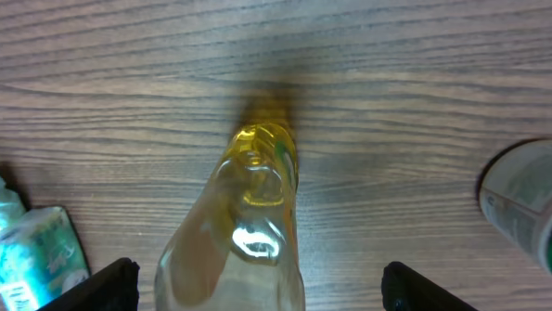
**Give me the side offset to the cylindrical canister at (522, 191), measured from the fingertips. Answer in mm.**
Right by 141 millimetres

**Along the tool's pointing axis, how far past the tip is the cylindrical canister at (522, 191)? Answer in mm.**
73 millimetres

